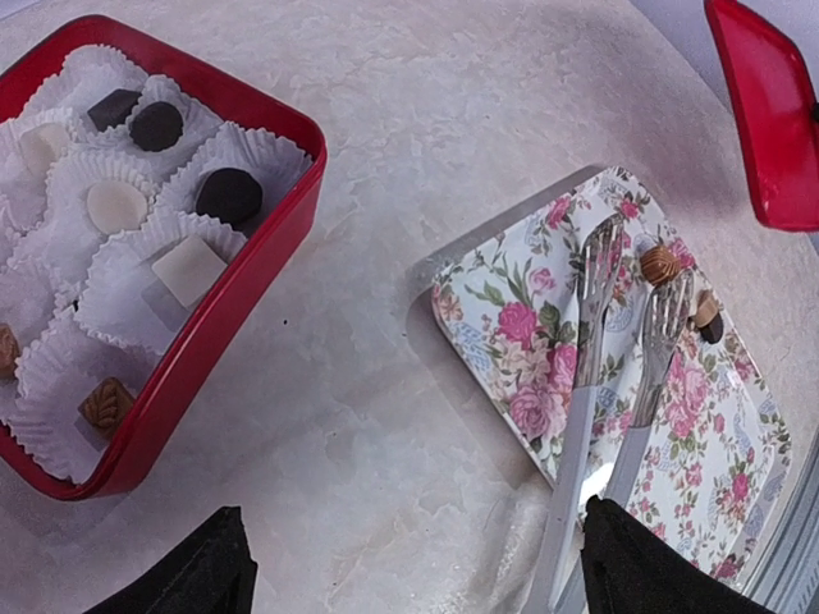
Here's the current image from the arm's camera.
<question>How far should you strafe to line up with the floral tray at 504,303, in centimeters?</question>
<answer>right by 5</answer>
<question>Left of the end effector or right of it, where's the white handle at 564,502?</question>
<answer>right</answer>
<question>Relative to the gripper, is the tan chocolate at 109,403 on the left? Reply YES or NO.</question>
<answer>YES.</answer>
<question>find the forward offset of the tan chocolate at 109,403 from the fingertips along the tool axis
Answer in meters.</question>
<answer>0.06</answer>
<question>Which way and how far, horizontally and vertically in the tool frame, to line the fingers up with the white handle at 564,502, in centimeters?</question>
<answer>right by 7; down by 8</answer>
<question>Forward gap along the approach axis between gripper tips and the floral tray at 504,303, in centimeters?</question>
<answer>16</answer>
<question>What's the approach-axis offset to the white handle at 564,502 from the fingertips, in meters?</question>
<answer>0.07</answer>
